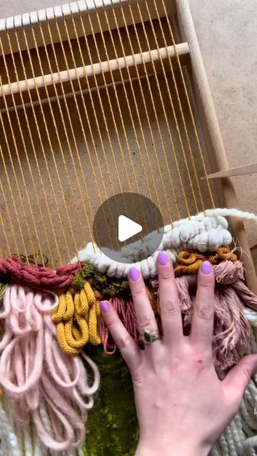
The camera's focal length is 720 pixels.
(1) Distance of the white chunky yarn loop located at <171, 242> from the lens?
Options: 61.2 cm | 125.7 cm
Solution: 61.2 cm
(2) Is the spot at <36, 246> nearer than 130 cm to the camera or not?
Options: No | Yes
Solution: Yes
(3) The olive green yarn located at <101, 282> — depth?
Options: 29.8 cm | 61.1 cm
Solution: 61.1 cm
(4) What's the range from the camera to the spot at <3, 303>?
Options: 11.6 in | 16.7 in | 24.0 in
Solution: 24.0 in
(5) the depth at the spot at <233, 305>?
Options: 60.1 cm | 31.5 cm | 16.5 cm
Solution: 60.1 cm
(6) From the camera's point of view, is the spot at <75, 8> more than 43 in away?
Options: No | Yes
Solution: No
